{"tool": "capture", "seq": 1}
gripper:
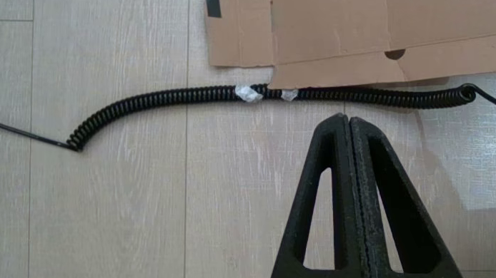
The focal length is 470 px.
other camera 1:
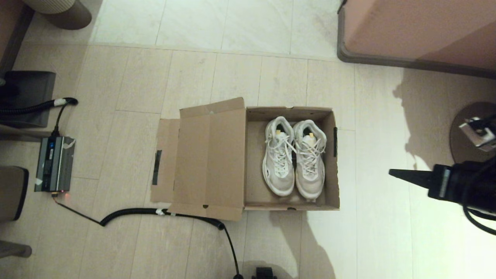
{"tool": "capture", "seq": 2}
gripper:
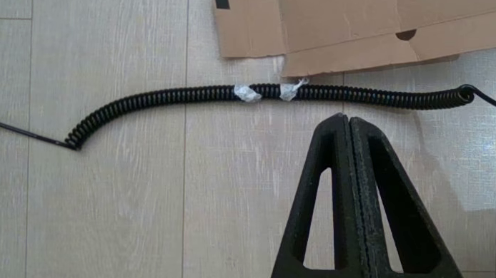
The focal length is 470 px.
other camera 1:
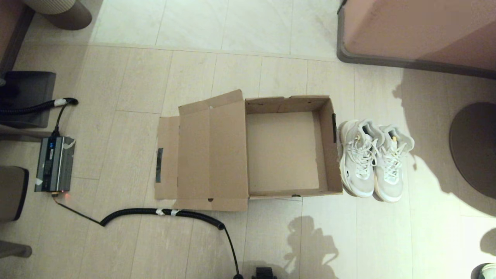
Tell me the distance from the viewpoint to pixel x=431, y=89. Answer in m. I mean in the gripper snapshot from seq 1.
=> 0.581 m
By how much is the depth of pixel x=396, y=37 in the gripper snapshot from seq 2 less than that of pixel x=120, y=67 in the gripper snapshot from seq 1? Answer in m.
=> 0.095 m
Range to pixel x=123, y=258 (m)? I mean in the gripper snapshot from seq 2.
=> 0.630 m
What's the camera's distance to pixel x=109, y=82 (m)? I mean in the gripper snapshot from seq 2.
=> 0.638 m
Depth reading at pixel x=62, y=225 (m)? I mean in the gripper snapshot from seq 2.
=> 0.641 m
